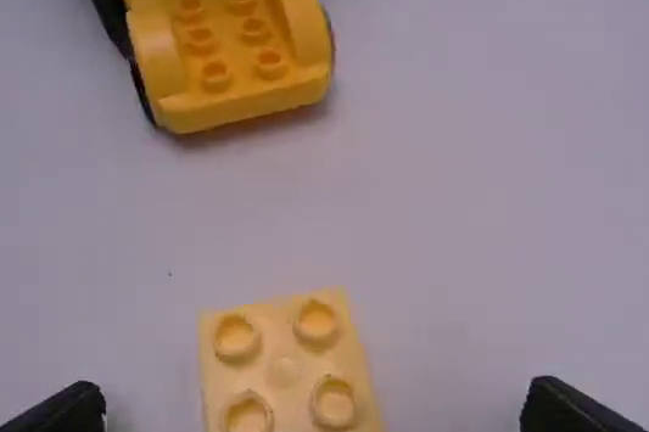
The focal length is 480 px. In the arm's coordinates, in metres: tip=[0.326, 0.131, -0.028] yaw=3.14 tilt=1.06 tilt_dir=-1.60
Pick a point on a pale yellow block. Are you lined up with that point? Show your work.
Pale yellow block: at (289, 402)
Spot straight below the gripper: (316, 406)
Error right in the picture: about -0.006 m
Error up in the picture: about 0.000 m
Picture right, in the arm's axes = (cos(yaw), sin(yaw)) = (cos(3.14), sin(3.14)) = (-1.000, 0.002)
Picture up, in the arm's axes = (-sin(yaw), cos(yaw)) = (-0.002, -1.000)
Move = error right * picture right + error up * picture up = -0.006 * (-1.000, 0.002) + 0.000 * (-0.002, -1.000) = (0.006, 0.000) m
Target = tip + move = (0.326, 0.131) + (0.006, 0.000) = (0.332, 0.131) m
Distance to move = sqrt(0.006^2 + 0.000^2) = 0.006 m
Lined up (within 0.02 m)? 0.006 < 0.02, so yes
